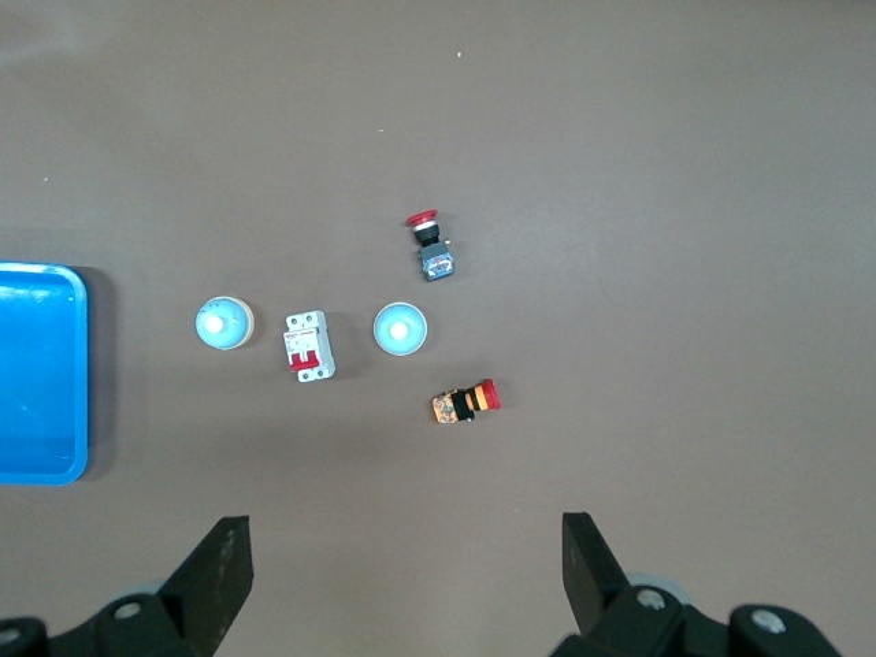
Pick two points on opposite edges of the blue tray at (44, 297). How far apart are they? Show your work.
Real span ≈ 26.0 cm
Opposite edges: (43, 264), (43, 483)
Span in pixels = 483 - 264 = 219 px
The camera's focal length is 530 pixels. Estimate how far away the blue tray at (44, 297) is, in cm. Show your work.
Distance from the camera = focal length × real span / span in pixels = 530 × 26.0 / 219 = 62.9 cm
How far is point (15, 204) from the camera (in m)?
0.631
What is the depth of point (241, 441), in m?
0.657
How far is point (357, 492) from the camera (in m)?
0.663
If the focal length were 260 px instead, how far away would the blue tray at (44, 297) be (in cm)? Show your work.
Distance from the camera = focal length × real span / span in pixels = 260 × 26.0 / 219 = 30.9 cm
